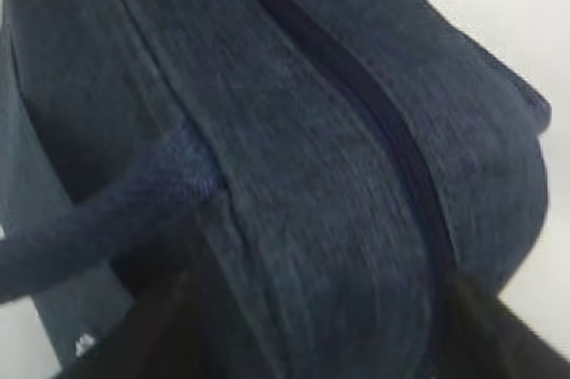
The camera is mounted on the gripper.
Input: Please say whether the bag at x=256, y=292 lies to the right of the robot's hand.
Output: No
